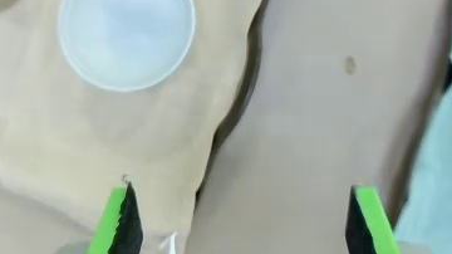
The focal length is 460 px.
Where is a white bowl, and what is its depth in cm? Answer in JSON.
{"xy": [127, 23], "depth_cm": 39.9}
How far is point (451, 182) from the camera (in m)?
0.406
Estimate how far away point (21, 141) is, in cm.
40.1
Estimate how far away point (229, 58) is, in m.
0.407
